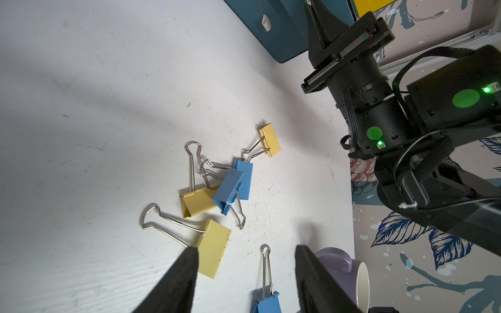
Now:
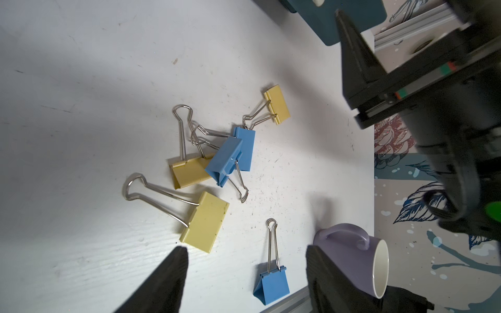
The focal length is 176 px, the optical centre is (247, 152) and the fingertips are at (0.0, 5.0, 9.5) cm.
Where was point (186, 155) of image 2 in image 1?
[194, 185]
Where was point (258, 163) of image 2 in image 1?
[254, 191]
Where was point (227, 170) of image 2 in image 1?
[230, 199]
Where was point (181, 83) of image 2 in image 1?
[192, 123]
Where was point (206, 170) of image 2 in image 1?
[213, 199]
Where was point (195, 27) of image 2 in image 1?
[205, 76]
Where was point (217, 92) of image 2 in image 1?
[221, 130]
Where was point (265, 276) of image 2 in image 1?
[260, 301]
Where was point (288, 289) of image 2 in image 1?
out of view
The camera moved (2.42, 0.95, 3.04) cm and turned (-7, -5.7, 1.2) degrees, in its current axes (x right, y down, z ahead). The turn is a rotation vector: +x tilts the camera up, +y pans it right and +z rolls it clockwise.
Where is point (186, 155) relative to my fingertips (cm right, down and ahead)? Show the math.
In image 1: (194, 185)
Lens distortion: small
Without the rotation = (194, 185) rotated by (7, 5.7, -1.2) degrees = (214, 163)
Parallax in x = 214 - 186 = 28 px
Pixels from centre = 214 - 247 = -33 px
Depth = (focal length * move right - pixels from centre * move ahead) / parallax = (176 * 2.42 - (-33) * 3.04) / 28 = (425.92 - (-100.32)) / 28 = 526.24 / 28 = 18.8 cm
Right of the camera = (x - centre x) * depth / focal length = (186 - 247) * 18.8 / 176 = -6.5 cm
Down from the camera = (y - centre y) * depth / focal length = (155 - 152) * 18.8 / 176 = 0.3 cm
From the fingertips = (right, down, depth) - fingertips = (-6.5, 0.3, 18.8) - (0.0, 5.0, 9.5) = (-6.5, -4.7, 9.3) cm
Between the fingers? no
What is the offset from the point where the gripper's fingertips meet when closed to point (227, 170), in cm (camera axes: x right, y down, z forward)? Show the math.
In image 1: (230, 199)
Lens distortion: small
Without the rotation = (230, 199) rotated by (7, 5.7, -1.2) degrees = (249, 177)
Parallax in x = 249 - 227 = 22 px
Pixels from centre = 249 - 247 = 2 px
Depth = (focal length * move right - pixels from centre * move ahead) / parallax = (176 * 2.42 - 2 * 3.04) / 22 = (425.92 - 6.08) / 22 = 419.84 / 22 = 19.1 cm
Right of the camera ≈ -2.1 cm
Down from the camera ≈ 1.8 cm
From the fingertips = (right, down, depth) - fingertips = (-2.1, 1.8, 19.1) - (0.0, 5.0, 9.5) = (-2.1, -3.2, 9.6) cm
Between the fingers? no
